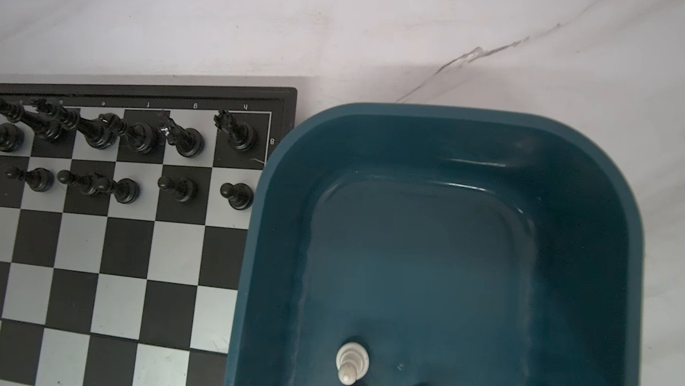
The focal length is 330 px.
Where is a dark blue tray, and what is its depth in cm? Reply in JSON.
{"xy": [589, 253], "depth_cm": 15.0}
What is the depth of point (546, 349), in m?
0.18
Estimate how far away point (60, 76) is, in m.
0.27
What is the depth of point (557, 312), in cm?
17.0
